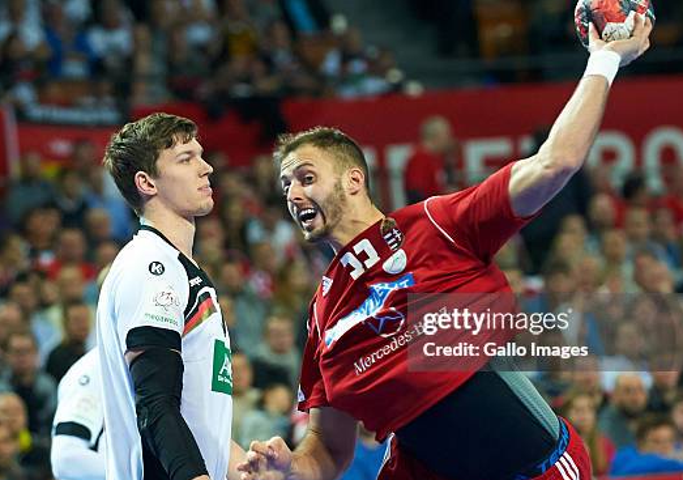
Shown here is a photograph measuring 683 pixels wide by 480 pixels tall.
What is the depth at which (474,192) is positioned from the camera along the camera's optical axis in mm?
8868

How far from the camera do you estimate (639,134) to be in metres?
28.0

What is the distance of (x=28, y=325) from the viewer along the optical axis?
19.4 metres

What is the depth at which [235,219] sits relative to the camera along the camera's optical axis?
76.6 ft

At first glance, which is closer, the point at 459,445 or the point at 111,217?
the point at 459,445

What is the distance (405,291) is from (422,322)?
0.12m

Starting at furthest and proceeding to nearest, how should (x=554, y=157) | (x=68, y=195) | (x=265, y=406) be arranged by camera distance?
(x=68, y=195) → (x=265, y=406) → (x=554, y=157)

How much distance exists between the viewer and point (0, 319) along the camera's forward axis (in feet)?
62.6

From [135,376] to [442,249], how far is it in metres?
1.22

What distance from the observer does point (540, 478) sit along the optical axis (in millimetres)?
9369

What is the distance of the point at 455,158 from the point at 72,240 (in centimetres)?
605

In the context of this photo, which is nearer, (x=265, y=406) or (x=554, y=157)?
(x=554, y=157)

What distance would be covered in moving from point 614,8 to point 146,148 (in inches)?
65.6

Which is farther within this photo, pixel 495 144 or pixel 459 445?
pixel 495 144

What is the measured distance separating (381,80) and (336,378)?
66.1 ft

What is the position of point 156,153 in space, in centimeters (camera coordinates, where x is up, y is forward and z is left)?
(29, 926, 63)

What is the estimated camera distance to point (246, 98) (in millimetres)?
25857

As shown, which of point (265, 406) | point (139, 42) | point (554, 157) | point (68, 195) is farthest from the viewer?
point (139, 42)

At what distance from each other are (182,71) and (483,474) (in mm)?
18671

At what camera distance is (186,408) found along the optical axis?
8.92m

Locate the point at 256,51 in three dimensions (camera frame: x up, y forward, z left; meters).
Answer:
(1.99, 29.04, 0.90)

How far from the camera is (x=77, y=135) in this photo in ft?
81.5

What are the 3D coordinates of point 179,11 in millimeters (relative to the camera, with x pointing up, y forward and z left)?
(2438, 29229, 1728)
